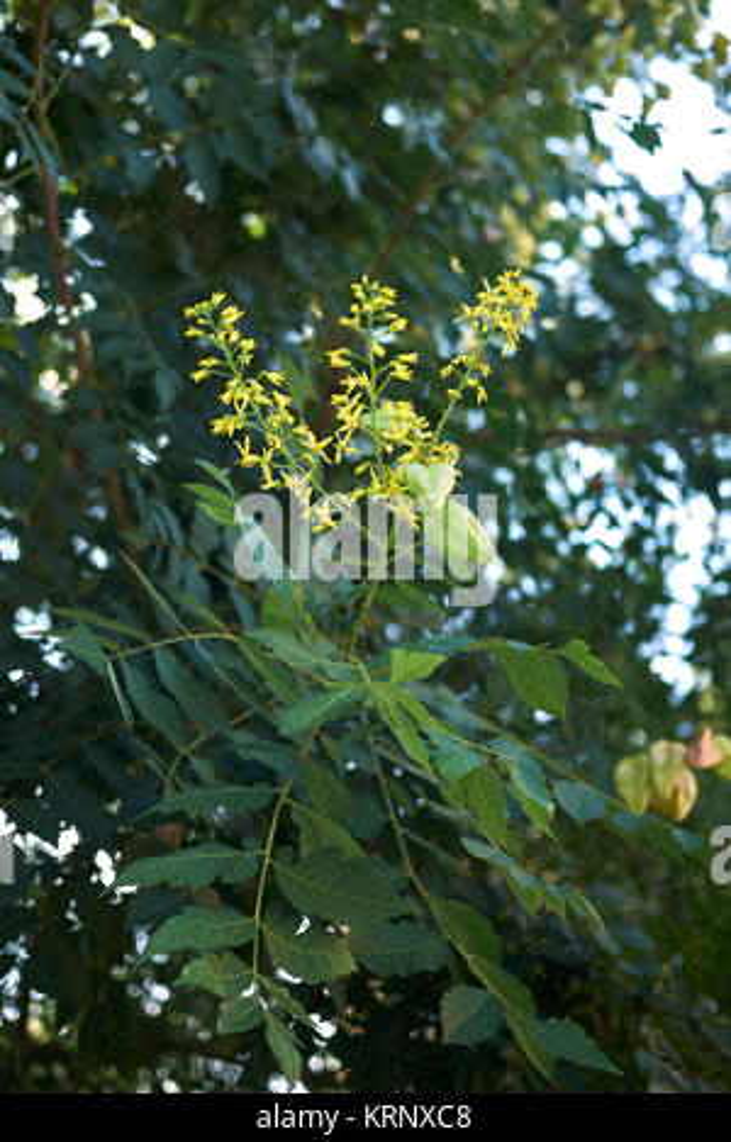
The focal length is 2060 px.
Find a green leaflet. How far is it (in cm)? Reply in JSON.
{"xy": [191, 868], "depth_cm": 110.2}
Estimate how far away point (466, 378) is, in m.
1.118
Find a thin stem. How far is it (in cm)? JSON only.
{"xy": [269, 848], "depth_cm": 113.8}
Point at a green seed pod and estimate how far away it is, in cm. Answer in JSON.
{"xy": [459, 536], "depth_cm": 108.0}
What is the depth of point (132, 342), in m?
1.518
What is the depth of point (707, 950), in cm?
151.9
